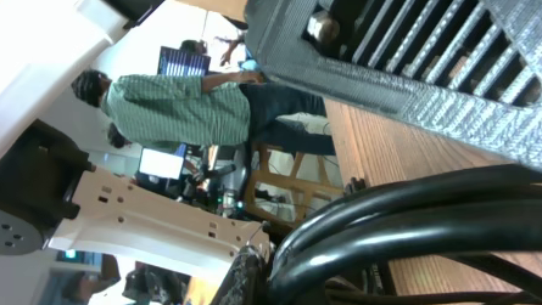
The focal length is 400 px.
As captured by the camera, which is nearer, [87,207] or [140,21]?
[140,21]

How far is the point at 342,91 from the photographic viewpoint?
9.3 centimetres

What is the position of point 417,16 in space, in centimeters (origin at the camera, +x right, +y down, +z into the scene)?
(3.1, -2.9, 8.0)

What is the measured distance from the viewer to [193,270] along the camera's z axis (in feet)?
1.334

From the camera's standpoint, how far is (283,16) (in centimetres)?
9.9

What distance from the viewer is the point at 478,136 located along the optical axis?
0.245 ft

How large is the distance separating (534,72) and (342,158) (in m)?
0.577

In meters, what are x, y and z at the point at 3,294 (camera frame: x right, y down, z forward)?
(-2.580, 1.367, 3.964)

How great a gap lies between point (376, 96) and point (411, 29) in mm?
16

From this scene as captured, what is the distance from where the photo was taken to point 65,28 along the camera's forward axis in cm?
20.4

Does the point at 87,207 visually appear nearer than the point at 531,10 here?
No

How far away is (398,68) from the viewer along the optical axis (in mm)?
83

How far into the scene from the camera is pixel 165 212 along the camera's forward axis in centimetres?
38.2

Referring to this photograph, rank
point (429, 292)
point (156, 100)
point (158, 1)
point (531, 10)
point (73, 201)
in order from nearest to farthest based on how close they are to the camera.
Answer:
point (531, 10) → point (158, 1) → point (73, 201) → point (429, 292) → point (156, 100)

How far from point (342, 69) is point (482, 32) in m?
0.032

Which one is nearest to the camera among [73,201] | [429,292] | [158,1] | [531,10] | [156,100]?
[531,10]

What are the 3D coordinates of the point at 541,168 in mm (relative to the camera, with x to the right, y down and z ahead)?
(47, 3, 67)

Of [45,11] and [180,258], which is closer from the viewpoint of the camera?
[45,11]

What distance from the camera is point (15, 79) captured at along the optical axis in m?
0.231

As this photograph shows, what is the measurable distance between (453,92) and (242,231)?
368 millimetres

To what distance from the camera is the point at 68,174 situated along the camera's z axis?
342 mm

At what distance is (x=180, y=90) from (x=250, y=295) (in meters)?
1.846
